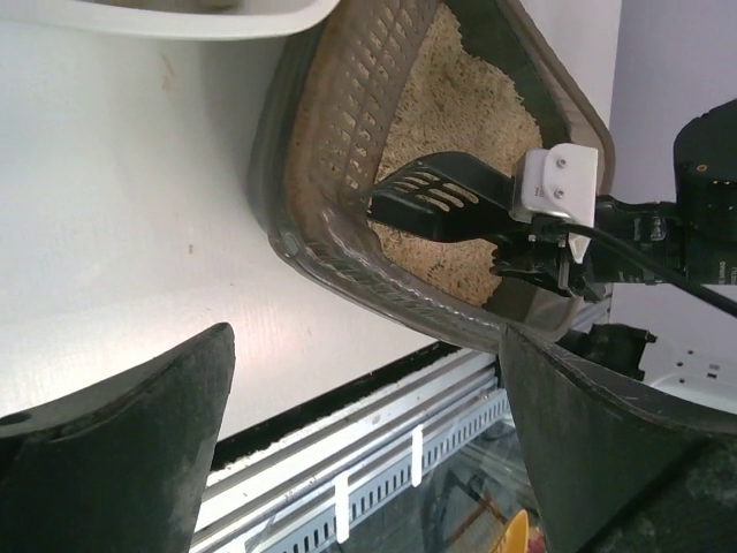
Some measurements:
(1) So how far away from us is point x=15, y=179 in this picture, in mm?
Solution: Depth: 210 mm.
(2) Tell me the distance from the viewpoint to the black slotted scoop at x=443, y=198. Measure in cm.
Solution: The depth is 32.3 cm.
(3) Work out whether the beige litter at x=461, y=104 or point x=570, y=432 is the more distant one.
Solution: It would be the beige litter at x=461, y=104.
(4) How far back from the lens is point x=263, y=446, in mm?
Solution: Approximately 336 mm.
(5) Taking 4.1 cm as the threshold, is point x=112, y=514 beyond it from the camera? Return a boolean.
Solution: True
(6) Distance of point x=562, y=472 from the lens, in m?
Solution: The camera is 0.100 m from point x=562, y=472.
